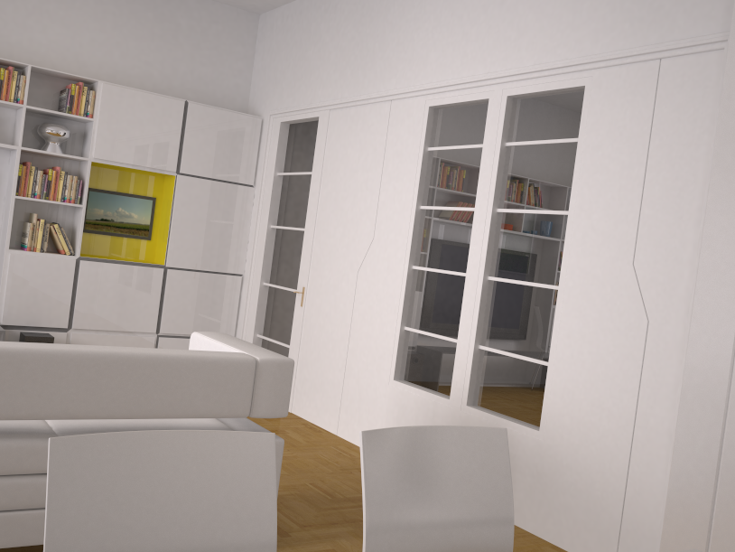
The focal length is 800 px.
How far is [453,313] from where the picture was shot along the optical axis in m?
4.97

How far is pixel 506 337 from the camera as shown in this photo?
15.0 feet

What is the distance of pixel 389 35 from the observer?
579cm

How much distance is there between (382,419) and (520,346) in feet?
4.44

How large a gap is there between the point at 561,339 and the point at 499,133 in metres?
1.31

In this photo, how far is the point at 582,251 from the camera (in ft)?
13.4

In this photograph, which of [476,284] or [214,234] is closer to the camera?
[476,284]

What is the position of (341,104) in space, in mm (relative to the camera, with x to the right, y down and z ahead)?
(-199, -1338, 6238)

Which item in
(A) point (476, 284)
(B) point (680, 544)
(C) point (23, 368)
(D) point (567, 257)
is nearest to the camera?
(C) point (23, 368)

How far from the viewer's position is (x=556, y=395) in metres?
4.14

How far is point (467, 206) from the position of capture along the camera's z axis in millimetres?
4959

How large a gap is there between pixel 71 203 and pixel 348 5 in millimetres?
2759

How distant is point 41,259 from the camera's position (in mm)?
6510

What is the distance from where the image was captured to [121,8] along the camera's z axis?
277 inches

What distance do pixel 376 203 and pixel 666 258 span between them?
2.50 metres

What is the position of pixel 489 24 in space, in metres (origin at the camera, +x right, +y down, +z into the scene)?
(0.75, -1.54, 4.86)

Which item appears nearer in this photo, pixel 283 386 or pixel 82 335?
pixel 283 386

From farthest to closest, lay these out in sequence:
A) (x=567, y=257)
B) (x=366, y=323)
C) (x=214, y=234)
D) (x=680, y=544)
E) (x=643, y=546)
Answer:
(x=214, y=234)
(x=366, y=323)
(x=567, y=257)
(x=643, y=546)
(x=680, y=544)

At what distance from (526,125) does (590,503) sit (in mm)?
2103

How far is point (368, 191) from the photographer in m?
5.83

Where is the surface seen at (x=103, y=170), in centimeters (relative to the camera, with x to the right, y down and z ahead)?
(-229, -92, 700)

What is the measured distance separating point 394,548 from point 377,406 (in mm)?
3576

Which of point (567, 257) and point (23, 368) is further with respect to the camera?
point (567, 257)
